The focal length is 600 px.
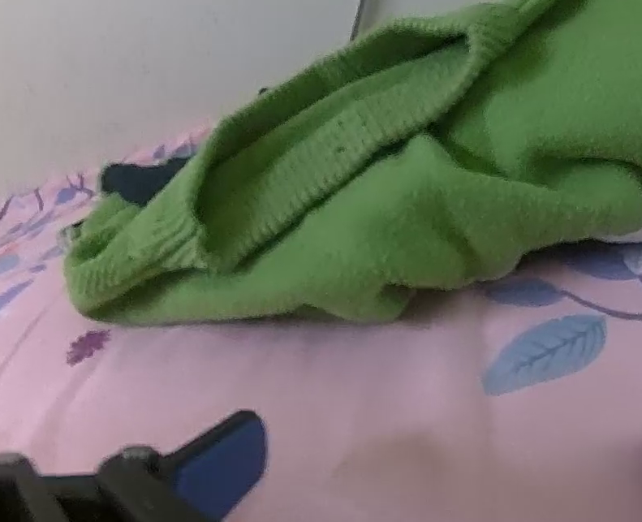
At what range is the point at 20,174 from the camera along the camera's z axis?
22.81 inches

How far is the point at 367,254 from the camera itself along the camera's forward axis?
0.185 meters

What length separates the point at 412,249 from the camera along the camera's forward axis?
0.184 metres

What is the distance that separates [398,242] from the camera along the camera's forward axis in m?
0.184

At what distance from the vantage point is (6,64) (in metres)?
0.524

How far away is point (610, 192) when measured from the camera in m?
0.180

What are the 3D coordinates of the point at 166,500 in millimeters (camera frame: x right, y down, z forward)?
(-23, 33, 79)

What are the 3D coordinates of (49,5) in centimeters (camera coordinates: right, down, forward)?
(-26.8, -23.3, 49.4)

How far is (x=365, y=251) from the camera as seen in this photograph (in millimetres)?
185

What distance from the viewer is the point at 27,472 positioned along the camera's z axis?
8.2 centimetres

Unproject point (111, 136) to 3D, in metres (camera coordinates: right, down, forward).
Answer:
(-0.206, -0.117, 0.553)

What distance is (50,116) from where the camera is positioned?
0.549 metres
